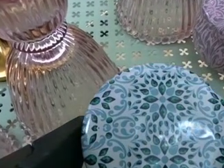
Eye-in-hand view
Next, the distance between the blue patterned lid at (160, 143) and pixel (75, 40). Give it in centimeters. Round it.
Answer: Estimated: 6 centimeters.
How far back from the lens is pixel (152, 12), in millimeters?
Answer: I'd estimate 147 millimeters.
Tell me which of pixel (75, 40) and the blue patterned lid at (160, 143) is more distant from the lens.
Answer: Pixel (75, 40) is more distant.
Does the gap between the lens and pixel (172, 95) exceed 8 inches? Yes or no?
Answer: No
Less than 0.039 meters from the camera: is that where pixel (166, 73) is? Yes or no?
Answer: No
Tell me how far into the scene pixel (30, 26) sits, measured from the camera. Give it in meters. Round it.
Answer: Around 0.08 meters.
